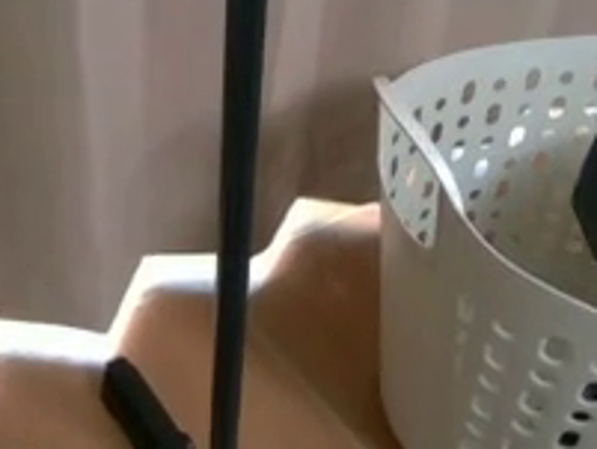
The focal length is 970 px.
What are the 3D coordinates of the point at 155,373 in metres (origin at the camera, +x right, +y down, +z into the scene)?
(-0.156, 0.159, 1.032)

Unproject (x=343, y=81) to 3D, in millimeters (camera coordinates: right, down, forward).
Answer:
(44, -157, 1069)

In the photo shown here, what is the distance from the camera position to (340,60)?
1045 mm

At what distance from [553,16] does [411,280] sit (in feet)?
1.777

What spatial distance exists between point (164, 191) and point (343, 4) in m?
0.273

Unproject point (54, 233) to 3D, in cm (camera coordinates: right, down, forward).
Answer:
(-23.9, 0.8, 92.1)

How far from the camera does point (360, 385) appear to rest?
3.435ft

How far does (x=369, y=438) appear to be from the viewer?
993 mm

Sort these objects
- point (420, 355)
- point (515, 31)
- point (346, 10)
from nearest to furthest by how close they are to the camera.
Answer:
1. point (420, 355)
2. point (346, 10)
3. point (515, 31)

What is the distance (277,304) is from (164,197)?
189 mm

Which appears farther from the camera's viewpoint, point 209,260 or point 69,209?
point 209,260

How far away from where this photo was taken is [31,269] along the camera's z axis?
0.955 meters

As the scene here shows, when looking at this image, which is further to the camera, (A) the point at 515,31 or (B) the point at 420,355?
(A) the point at 515,31

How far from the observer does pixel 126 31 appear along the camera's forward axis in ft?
2.813

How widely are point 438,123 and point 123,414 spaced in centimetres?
42.5

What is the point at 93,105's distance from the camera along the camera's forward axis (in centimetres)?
82.3

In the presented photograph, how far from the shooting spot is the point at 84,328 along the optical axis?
1.017 meters

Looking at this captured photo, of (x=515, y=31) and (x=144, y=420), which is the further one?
(x=515, y=31)

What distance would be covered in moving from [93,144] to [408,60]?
40.2 centimetres

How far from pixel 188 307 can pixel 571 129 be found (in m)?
0.454

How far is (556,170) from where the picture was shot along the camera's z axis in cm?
106.6

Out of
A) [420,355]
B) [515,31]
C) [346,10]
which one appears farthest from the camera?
[515,31]

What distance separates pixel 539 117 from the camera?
1015 millimetres
